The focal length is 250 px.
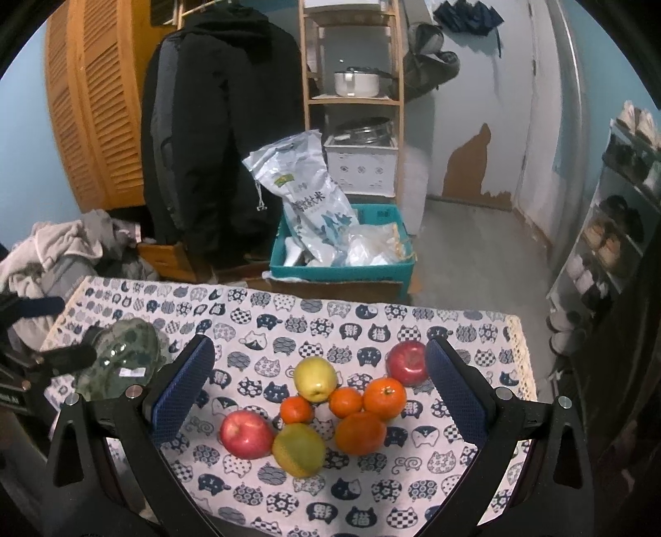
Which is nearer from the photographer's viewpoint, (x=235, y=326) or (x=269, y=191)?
(x=235, y=326)

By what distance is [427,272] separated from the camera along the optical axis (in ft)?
3.43

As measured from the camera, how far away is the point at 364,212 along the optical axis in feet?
2.51

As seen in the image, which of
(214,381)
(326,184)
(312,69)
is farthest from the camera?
(312,69)

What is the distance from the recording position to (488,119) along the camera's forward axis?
1.10 meters

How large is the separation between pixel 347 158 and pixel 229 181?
1.157ft

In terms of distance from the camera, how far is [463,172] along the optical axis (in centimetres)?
137.7

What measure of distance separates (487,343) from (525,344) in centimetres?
8.1

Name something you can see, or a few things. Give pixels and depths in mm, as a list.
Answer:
- cat-print tablecloth (288, 318): 459 mm
- wooden shelf (351, 98): 630 mm
- teal crate (342, 269): 582 mm

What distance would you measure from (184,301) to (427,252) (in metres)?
1.05

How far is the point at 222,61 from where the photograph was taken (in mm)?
472

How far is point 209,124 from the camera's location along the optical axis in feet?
1.74

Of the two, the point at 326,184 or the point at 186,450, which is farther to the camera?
the point at 326,184

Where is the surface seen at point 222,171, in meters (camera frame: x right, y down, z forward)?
(-0.262, -0.261, 0.622)

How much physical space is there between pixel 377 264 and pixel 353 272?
0.07 metres

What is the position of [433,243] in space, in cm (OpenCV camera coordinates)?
(57.3, -12.1, 119.7)

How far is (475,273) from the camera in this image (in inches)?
40.00

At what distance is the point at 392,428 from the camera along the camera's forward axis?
0.31m
